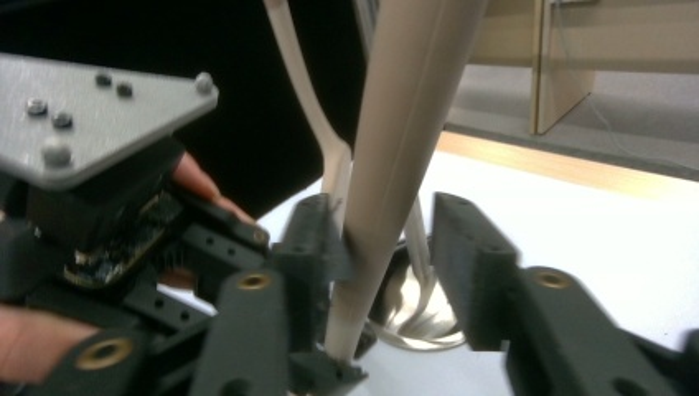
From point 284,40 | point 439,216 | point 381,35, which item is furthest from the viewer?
point 284,40

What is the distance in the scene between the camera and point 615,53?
1.335m

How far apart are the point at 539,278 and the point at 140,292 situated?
12.7 cm

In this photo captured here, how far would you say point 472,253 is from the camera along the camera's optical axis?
0.076 m

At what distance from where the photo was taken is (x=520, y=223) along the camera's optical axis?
1.302ft

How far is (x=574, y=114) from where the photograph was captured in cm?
181.5

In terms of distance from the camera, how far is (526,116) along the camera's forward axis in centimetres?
191.0

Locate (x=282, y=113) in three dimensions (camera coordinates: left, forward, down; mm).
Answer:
(217, 1177, -280)

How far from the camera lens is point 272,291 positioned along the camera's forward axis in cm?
6.8

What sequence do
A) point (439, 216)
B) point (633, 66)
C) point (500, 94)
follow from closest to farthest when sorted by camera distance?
point (439, 216)
point (633, 66)
point (500, 94)

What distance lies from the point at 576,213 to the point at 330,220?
38.5cm

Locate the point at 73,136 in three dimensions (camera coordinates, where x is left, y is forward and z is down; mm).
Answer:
(80, 103, -18)

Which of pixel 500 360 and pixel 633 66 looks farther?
pixel 633 66

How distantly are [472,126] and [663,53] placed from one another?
851 mm

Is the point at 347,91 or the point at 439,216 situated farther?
the point at 347,91

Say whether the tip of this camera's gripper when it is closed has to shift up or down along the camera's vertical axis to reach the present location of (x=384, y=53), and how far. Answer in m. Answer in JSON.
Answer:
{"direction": "up", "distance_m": 0.032}

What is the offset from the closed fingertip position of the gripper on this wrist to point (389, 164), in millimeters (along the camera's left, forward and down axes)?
(0, -36, -14)

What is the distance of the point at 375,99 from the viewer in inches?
2.76

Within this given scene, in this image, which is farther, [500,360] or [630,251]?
[630,251]

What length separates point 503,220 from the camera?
0.408m

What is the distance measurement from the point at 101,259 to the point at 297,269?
0.300ft

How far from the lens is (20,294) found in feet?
0.355

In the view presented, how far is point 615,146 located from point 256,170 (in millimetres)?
1497

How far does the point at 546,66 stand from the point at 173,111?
178.3 centimetres

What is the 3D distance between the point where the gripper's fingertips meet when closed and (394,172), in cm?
3.7

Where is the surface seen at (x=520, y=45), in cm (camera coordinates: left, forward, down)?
(-76.0, 158.1, -67.8)

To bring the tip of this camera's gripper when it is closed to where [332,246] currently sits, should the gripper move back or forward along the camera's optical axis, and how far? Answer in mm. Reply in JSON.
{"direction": "back", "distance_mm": 24}
